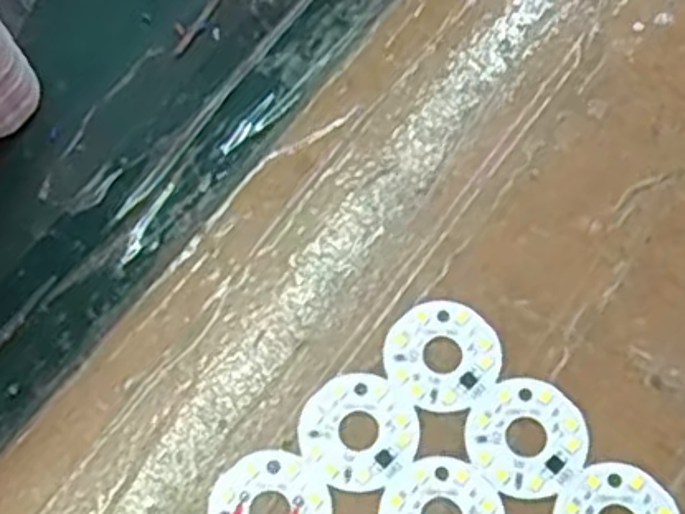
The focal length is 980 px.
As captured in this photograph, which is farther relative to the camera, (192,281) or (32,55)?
(32,55)

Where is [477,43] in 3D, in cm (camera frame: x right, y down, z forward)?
(4.3, -6.8, 31.0)

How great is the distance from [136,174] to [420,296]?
0.318 feet

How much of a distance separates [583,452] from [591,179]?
0.270 ft

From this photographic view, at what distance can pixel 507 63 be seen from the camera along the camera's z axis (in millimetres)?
307

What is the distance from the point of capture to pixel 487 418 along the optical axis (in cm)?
25.6

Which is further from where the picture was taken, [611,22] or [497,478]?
[611,22]

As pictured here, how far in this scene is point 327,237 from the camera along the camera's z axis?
0.284 m

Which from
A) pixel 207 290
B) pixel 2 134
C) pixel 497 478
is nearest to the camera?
pixel 497 478

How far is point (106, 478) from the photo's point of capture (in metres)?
0.256

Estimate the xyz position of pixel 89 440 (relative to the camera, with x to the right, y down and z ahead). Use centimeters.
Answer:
(-6.7, 4.9, 26.0)

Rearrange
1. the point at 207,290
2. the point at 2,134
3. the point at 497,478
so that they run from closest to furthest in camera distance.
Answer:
the point at 497,478, the point at 207,290, the point at 2,134

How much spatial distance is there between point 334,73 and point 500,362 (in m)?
0.109

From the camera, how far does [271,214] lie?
288 mm

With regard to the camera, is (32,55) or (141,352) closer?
(141,352)

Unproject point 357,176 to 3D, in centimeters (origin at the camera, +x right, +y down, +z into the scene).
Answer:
(0.4, -2.4, 29.1)

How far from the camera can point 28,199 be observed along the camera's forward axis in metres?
0.299

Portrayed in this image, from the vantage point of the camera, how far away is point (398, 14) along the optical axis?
318 millimetres

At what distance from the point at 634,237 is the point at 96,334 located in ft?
0.510

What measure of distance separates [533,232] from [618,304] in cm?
3.1

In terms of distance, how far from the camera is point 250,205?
0.948ft

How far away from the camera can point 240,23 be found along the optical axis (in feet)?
1.064

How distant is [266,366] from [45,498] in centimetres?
6.7
